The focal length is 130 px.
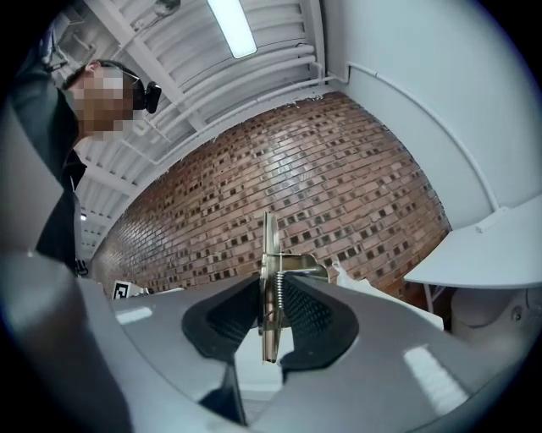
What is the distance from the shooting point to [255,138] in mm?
1053

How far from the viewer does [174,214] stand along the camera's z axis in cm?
103.7

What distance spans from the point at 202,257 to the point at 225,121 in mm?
1412

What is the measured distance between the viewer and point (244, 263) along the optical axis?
2.485ft

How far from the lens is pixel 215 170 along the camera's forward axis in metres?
1.05

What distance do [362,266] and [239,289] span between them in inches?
30.40

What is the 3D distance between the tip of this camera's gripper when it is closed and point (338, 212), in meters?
0.72

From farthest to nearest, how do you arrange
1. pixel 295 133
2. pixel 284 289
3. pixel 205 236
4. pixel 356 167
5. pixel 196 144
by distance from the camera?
pixel 196 144, pixel 295 133, pixel 205 236, pixel 356 167, pixel 284 289

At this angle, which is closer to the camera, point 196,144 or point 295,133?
point 295,133

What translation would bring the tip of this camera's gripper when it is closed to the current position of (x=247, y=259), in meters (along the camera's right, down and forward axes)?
(-0.159, 0.239, 0.654)

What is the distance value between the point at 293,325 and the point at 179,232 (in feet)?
3.98

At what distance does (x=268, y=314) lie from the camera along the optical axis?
103 mm

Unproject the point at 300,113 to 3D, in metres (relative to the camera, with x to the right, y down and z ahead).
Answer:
(0.245, -0.940, 1.030)

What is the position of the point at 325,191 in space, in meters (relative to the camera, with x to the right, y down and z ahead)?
(0.322, -0.131, 0.768)

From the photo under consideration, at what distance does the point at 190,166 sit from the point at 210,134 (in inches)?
16.82

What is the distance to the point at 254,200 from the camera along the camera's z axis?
2.840 ft

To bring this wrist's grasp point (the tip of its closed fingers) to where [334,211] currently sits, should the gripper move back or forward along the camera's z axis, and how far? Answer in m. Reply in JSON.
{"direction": "forward", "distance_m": 0.616}

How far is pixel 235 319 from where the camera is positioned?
0.238ft

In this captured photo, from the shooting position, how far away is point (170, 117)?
3.381 feet

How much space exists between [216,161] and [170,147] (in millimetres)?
1042

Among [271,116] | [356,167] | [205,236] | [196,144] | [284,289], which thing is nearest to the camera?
[284,289]

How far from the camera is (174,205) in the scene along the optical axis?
1073mm

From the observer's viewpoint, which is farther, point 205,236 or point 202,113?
point 202,113

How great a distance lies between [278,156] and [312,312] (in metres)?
0.99

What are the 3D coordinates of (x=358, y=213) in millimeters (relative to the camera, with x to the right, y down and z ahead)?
(501, 7, 683)

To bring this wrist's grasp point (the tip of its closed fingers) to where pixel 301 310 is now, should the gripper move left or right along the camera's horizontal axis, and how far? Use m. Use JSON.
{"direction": "right", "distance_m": 0.028}

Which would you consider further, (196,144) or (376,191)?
(196,144)
